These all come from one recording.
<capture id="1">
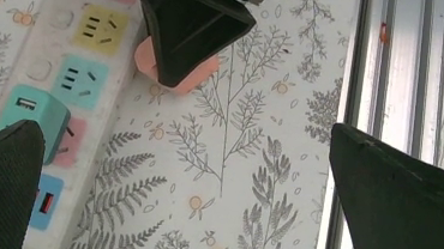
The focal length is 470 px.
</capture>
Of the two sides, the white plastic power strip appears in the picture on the left.
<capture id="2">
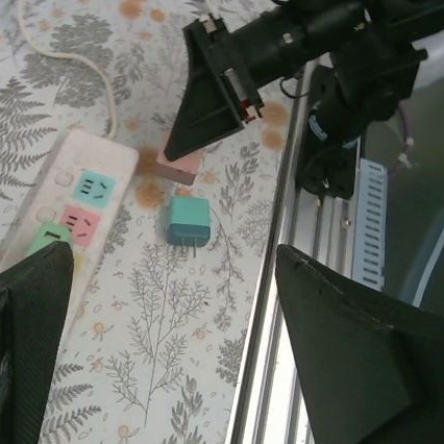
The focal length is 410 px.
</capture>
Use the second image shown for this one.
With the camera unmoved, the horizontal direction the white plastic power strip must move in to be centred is right.
